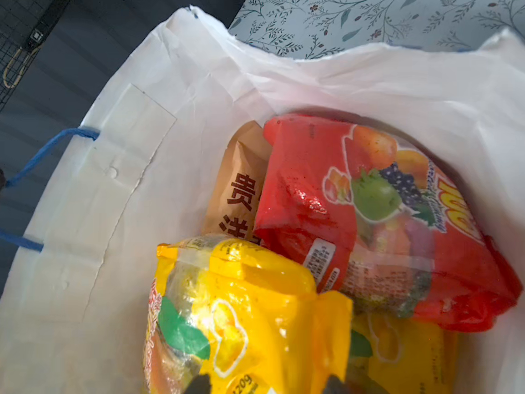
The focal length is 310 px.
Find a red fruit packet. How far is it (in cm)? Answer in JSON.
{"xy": [362, 211], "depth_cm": 18.6}
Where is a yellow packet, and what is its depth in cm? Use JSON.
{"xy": [244, 325], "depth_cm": 13.2}
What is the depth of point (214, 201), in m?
0.272
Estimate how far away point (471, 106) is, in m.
0.121
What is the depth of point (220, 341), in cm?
14.3
